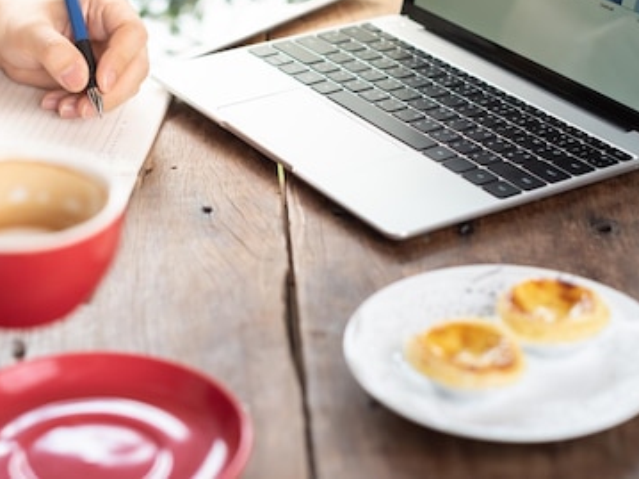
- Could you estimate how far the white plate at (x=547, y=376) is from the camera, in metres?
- 1.061 metres
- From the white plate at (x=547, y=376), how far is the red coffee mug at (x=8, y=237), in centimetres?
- 27.6 centimetres
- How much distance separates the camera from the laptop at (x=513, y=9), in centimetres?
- 139.9 centimetres
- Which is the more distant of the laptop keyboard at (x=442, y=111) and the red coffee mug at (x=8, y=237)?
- the laptop keyboard
